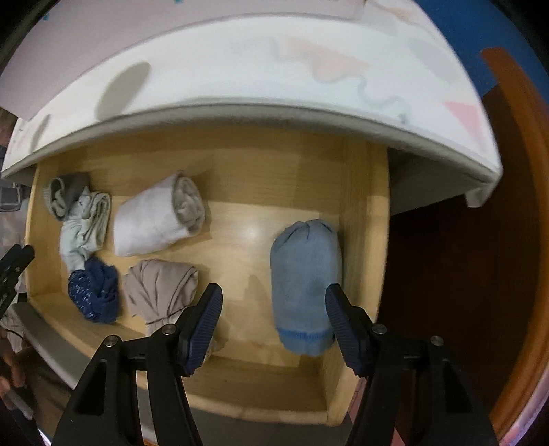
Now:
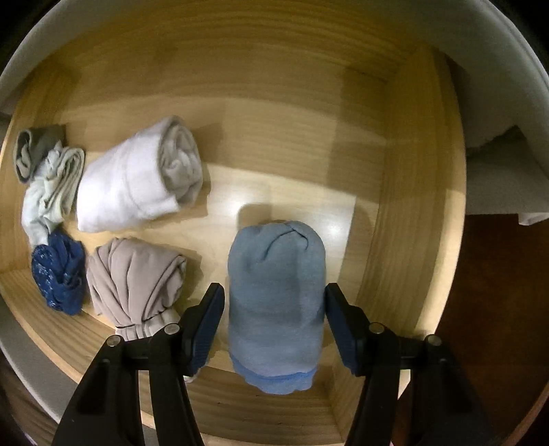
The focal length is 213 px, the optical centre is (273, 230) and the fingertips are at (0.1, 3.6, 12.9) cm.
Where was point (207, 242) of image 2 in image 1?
[213, 257]
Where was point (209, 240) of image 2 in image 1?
[214, 255]
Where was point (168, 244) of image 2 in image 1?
[183, 262]
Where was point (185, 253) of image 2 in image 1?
[197, 266]
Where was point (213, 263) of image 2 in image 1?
[219, 272]
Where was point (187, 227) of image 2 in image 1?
[197, 248]
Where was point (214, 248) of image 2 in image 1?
[219, 261]
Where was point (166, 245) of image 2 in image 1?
[183, 262]
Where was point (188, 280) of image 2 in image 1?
[199, 285]
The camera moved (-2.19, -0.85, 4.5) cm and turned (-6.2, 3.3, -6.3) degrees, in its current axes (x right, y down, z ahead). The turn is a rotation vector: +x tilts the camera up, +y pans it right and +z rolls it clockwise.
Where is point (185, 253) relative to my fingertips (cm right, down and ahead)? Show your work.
Same point in image 1: (197, 266)
Lens distortion: too large to triangulate
Depth by eye ≈ 13.8 cm
Right of the camera ≈ -6.1 cm
Down from the camera ≈ 1.5 cm
From the fingertips = (right, down, depth) - fingertips = (-6.1, 1.5, 13.8) - (0.1, 3.6, 12.9) = (-6.2, -2.1, 0.9) cm
Would the fingertips close on that exact spot? no
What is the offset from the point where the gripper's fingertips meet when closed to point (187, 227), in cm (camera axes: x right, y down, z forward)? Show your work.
Same point in image 1: (197, 248)
Lens distortion: too large to triangulate
Depth by eye ≈ 13.5 cm
Right of the camera ≈ -5.8 cm
Down from the camera ≈ -0.2 cm
From the fingertips = (right, down, depth) - fingertips = (-5.8, -0.2, 13.5) - (0.1, 3.6, 12.9) = (-5.9, -3.8, 0.6) cm
Would the fingertips close on that exact spot? no
